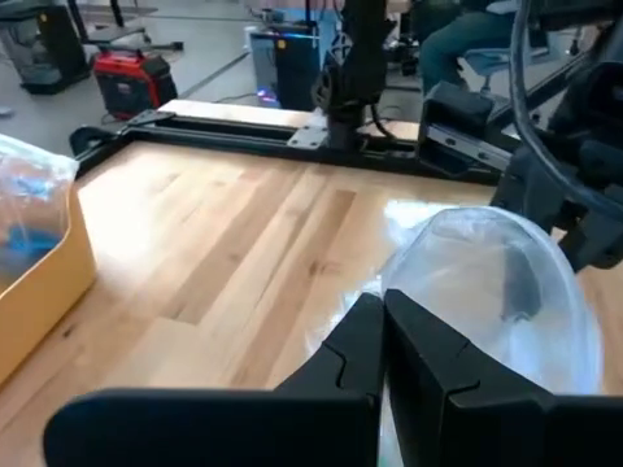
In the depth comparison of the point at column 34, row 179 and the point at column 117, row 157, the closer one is the point at column 34, row 179.
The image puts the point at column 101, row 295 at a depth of 17.6 inches.
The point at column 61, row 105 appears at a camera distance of 123.1 inches.
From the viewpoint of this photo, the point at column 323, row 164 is 25.2 inches away.
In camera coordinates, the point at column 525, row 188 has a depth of 8.0 inches.
